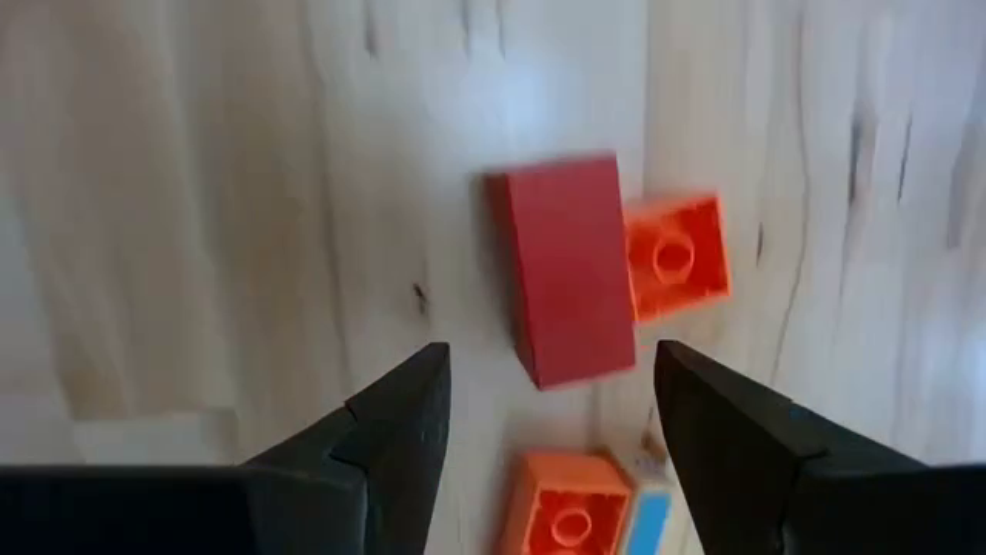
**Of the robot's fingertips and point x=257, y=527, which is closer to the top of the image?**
The robot's fingertips.

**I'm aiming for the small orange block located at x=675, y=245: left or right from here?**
Right.

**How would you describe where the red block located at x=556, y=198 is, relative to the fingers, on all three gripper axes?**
Right 0.3 cm, up 3.1 cm and forward 2.9 cm.

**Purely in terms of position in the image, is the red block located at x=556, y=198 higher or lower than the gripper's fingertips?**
Higher.

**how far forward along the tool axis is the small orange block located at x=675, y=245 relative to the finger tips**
Roughly 4.3 cm.

